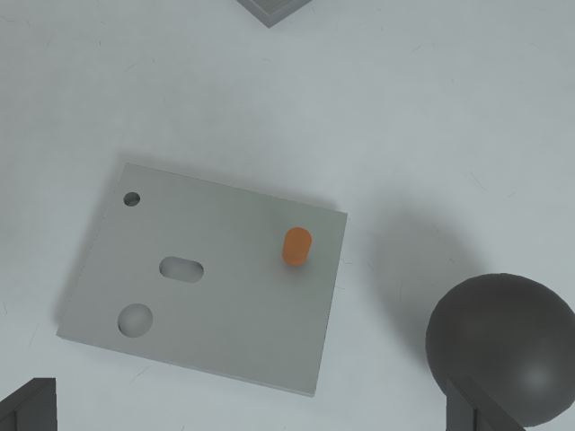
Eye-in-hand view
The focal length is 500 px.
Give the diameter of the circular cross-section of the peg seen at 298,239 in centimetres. 1
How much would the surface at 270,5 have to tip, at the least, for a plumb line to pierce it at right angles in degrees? 0
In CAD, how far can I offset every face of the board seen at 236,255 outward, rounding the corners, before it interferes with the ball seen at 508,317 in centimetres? 4
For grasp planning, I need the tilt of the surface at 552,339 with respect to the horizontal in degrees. 9
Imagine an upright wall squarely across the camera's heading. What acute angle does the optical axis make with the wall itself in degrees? 25
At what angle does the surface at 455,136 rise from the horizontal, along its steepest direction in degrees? 0
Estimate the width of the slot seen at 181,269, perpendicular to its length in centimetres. 1
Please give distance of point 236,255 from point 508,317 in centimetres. 11
